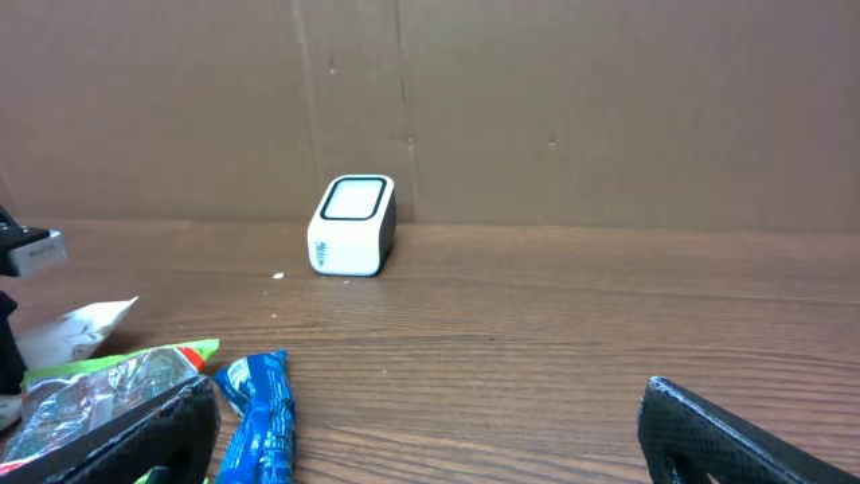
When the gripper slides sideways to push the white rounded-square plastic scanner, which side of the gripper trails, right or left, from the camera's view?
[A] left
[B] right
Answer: [B] right
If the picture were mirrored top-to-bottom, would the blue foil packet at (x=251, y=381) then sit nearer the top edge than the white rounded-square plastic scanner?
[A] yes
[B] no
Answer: [A] yes
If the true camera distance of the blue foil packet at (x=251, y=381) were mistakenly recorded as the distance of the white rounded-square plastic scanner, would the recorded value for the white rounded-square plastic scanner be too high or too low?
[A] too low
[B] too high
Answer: [A] too low
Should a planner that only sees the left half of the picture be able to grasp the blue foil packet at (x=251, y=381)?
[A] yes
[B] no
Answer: [A] yes
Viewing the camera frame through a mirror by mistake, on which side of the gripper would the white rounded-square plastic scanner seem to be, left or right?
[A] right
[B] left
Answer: [A] right
